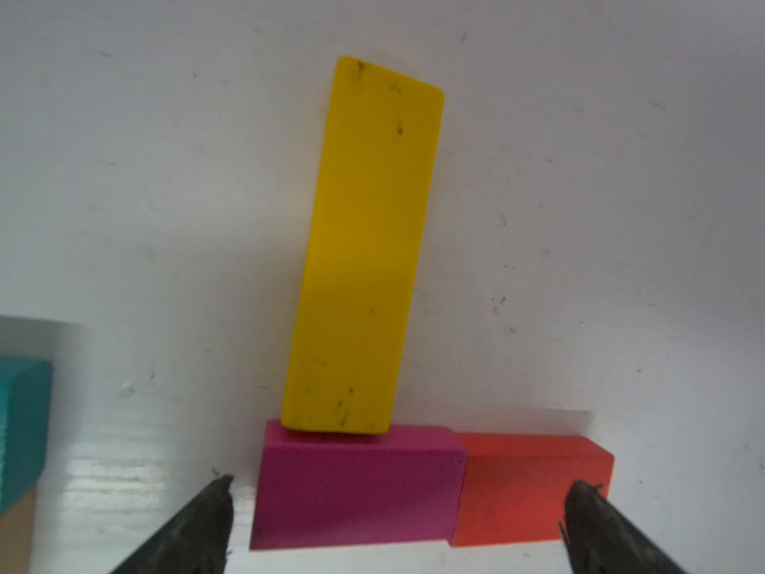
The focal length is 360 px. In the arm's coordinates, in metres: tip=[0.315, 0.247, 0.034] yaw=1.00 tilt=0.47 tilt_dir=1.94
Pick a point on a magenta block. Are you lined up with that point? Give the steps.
Magenta block: pixel (355, 488)
Where the gripper would land: (392, 474)
Error right in the image ~ -0.011 m
Error up in the image ~ -0.002 m
Image right, in the arm's axes = (cos(yaw), sin(yaw)) = (cos(1.00), sin(1.00)) = (0.540, 0.841)
Image up, in the arm's axes = (-sin(yaw), cos(yaw)) = (-0.841, 0.540)
Move = error right * image right + error up * image up = -0.011 * (0.540, 0.841) + (-0.002) * (-0.841, 0.540) = (-0.004, -0.010) m
Goal = tip + move = (0.315, 0.247) + (-0.004, -0.010) = (0.311, 0.237) m
Distance to move = sqrt((-0.004)**2 + (-0.010)**2) = 0.011 m
Lined up (within 0.02 m)? 0.011 < 0.02, so yes
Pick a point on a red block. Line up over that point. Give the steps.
Red block: pixel (514, 493)
Where the gripper would land: (392, 474)
Error right in the image ~ 0.044 m
Error up in the image ~ -0.012 m
Image right, in the arm's axes = (cos(yaw), sin(yaw)) = (cos(1.00), sin(1.00)) = (0.540, 0.841)
Image up, in the arm's axes = (-sin(yaw), cos(yaw)) = (-0.841, 0.540)
Move = error right * image right + error up * image up = 0.044 * (0.540, 0.841) + (-0.012) * (-0.841, 0.540) = (0.034, 0.031) m
Goal = tip + move = (0.315, 0.247) + (0.034, 0.031) = (0.349, 0.278) m
Distance to move = sqrt(0.034**2 + 0.031**2) = 0.046 m
Lined up before moving (within 0.02 m)? 0.046 >= 0.02, so no
